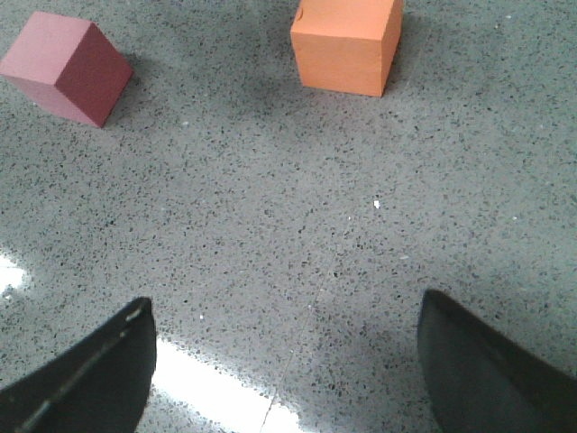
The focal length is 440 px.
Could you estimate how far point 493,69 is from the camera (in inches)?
12.54

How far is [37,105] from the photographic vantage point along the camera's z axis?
39.4cm

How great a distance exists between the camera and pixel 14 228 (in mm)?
352

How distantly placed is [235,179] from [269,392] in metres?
0.147

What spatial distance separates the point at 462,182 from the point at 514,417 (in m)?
0.239

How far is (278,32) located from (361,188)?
159mm

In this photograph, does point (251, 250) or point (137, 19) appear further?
point (137, 19)

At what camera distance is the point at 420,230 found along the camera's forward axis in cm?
28.7

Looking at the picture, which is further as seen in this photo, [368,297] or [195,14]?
[195,14]

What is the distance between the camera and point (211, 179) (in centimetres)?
33.2

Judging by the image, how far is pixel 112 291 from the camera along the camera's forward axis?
31.5cm

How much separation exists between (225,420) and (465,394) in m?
0.213

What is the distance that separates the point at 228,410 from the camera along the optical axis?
0.271 m

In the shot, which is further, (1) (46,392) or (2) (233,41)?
(2) (233,41)

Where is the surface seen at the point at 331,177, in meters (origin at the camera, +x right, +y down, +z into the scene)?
(0.032, -0.020, 0.313)

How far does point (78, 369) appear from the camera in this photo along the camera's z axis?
0.080 m

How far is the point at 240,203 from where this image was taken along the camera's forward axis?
32.0 cm

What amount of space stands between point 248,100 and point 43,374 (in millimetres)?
296

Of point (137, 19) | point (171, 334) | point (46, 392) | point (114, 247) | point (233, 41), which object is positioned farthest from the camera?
point (137, 19)

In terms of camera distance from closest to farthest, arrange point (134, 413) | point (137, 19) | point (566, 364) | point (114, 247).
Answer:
point (134, 413) → point (566, 364) → point (114, 247) → point (137, 19)

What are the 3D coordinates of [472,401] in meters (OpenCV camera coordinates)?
(0.037, 0.038, 0.088)

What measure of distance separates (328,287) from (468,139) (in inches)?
5.44

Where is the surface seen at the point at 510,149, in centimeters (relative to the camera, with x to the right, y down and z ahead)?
(14.8, -3.7, 29.5)
